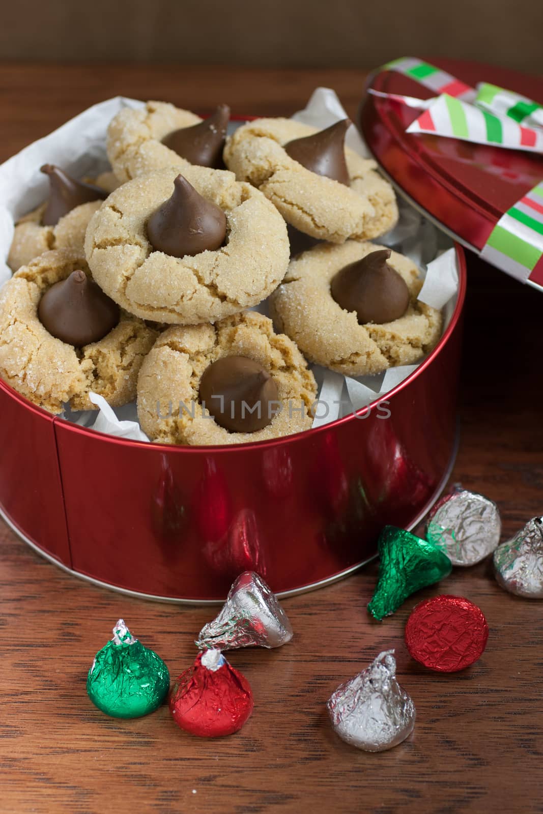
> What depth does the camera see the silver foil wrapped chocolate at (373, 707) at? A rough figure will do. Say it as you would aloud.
Thirty-three centimetres.
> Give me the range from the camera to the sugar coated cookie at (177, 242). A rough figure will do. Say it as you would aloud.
Thirty-seven centimetres.
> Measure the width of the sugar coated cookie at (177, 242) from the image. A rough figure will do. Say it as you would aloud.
Six centimetres.
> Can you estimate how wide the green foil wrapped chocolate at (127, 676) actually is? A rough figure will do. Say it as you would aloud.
Two centimetres.
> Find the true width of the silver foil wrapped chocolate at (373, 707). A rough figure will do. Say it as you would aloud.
Two centimetres.
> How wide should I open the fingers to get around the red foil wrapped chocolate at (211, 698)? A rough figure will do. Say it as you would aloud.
Two centimetres.
